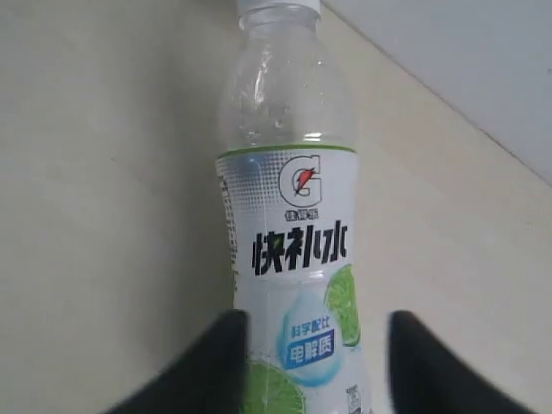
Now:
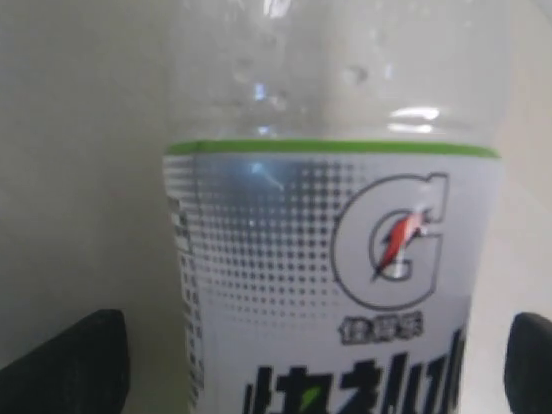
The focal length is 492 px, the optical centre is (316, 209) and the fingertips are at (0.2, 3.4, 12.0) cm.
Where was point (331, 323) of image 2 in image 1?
[281, 213]
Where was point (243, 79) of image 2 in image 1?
[242, 127]
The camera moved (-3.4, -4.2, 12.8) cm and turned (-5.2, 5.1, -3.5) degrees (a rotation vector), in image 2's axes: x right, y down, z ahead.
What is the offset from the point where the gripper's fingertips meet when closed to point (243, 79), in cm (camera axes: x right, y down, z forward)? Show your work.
Match in image 1: (242, 127)
Lens distortion: too large to triangulate
Estimated depth ≈ 14.1 cm
Right of the camera = (x - centre x) × depth / focal length = (243 - 316) × 14.1 / 492 = -2.1 cm
Down from the camera = (y - centre y) × depth / focal length = (79 - 209) × 14.1 / 492 = -3.7 cm
Offset = (right, down, depth) - fingertips = (-2.1, -3.7, 14.1) - (0.2, 3.4, 12.0) = (-2.3, -7.1, 2.1) cm
Is that point where the fingertips would close? no
